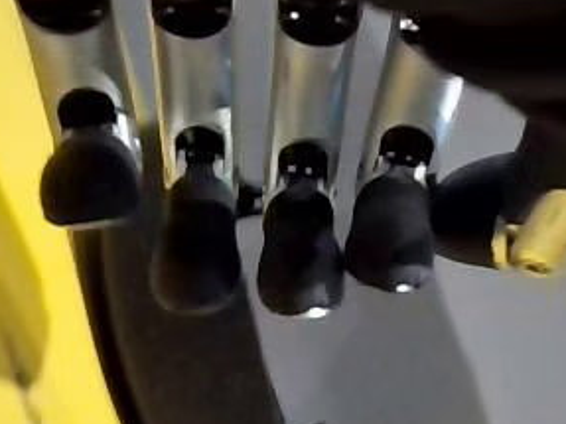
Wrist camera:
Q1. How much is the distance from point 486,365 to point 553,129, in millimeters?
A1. About 711 millimeters

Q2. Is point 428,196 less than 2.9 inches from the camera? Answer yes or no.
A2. No

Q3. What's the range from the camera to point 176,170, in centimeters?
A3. About 13.0 centimeters

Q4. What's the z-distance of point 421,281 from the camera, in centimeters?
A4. About 11.5 centimeters

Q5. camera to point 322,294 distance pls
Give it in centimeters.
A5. About 12.2 centimeters

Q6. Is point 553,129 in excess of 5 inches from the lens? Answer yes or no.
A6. No

